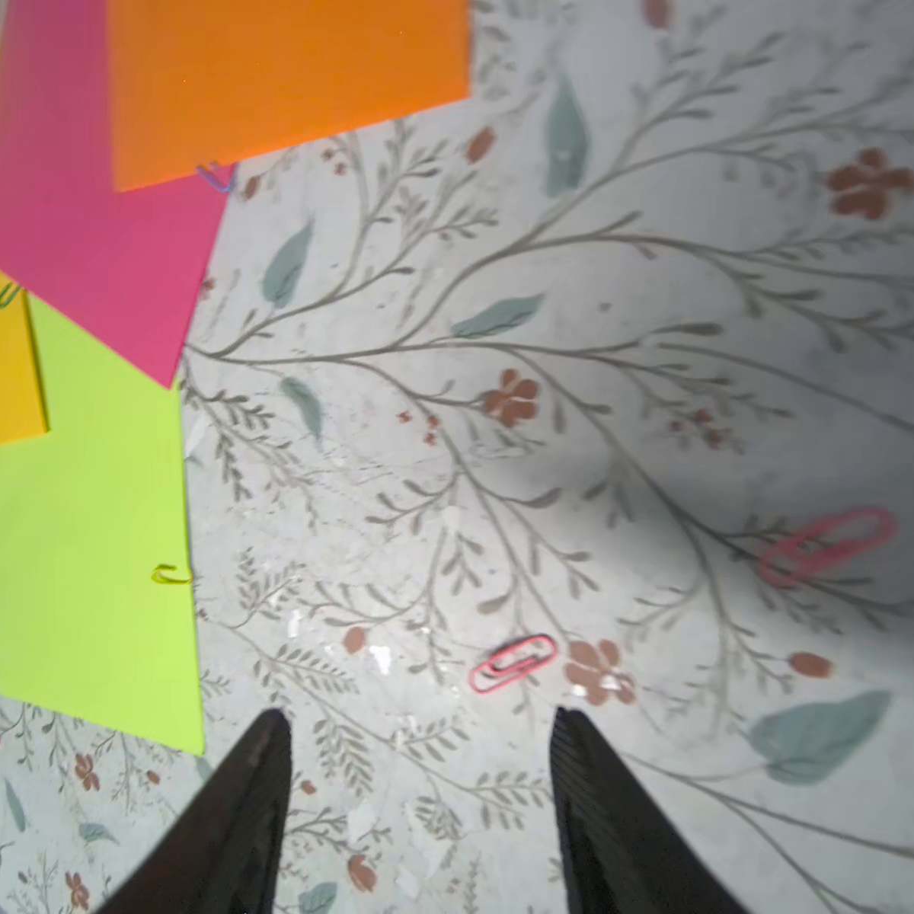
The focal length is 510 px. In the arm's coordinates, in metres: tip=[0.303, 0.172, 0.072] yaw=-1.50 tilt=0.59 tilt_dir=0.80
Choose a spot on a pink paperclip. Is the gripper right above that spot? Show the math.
Pink paperclip: at (807, 563)
Where the gripper would land: (515, 626)
Offset right in the image ≈ 0.070 m
Offset up in the image ≈ 0.025 m
Image right, in the arm's axes = (cos(yaw), sin(yaw)) = (cos(-1.50), sin(-1.50)) = (0.071, -0.997)
Image up, in the arm's axes = (-sin(yaw), cos(yaw)) = (0.997, 0.071)
Move = offset right * image right + offset up * image up = 0.070 * (0.071, -0.997) + 0.025 * (0.997, 0.071) = (0.030, -0.068) m
New position = tip + move = (0.303, 0.172) + (0.030, -0.068) = (0.333, 0.104) m
Distance to move = sqrt(0.030^2 + (-0.068)^2) = 0.074 m
Lined up (within 0.02 m)? 0.074 >= 0.02, so no
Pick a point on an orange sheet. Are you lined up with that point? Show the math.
Orange sheet: at (233, 81)
Where the gripper would land: (515, 626)
Offset right in the image ≈ -0.099 m
Offset up in the image ≈ 0.167 m
Image right, in the arm's axes = (cos(yaw), sin(yaw)) = (cos(-1.50), sin(-1.50)) = (0.071, -0.997)
Image up, in the arm's axes = (-sin(yaw), cos(yaw)) = (0.997, 0.071)
Move = offset right * image right + offset up * image up = -0.099 * (0.071, -0.997) + 0.167 * (0.997, 0.071) = (0.159, 0.111) m
New position = tip + move = (0.303, 0.172) + (0.159, 0.111) = (0.462, 0.283) m
Distance to move = sqrt(0.159^2 + 0.111^2) = 0.194 m
Lined up (within 0.02 m)? 0.194 >= 0.02, so no
